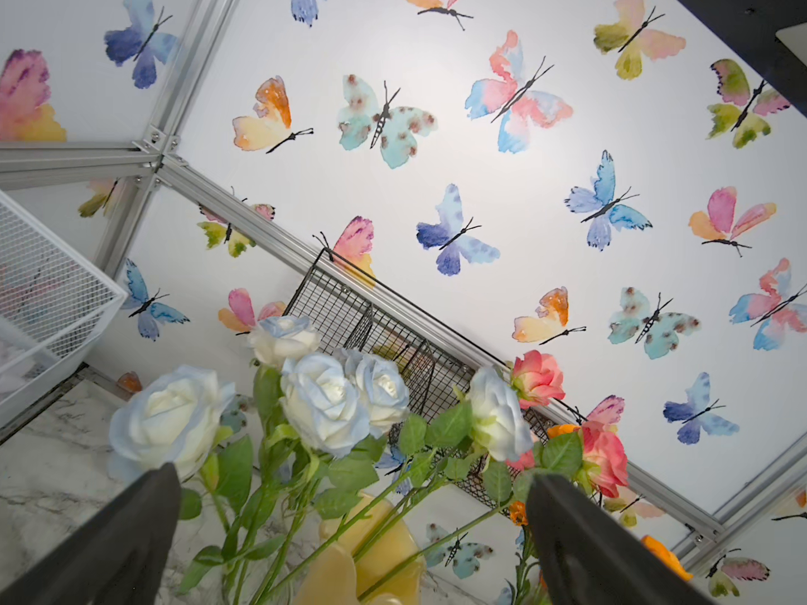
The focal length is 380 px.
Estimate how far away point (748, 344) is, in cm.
64.0
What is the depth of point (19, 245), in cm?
27.3
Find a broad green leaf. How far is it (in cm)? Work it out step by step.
Position in the image: (411, 436)
Opposite edges: (408, 455), (416, 415)
Apparent size = √((416 − 408)² + (455 − 415)²) = 41 px
True size ≈ 4.0 cm
Distance = focal length × true size ÷ apparent size = 380 × 4.0 ÷ 41 = 37.1 cm
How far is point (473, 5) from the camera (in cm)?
50.4
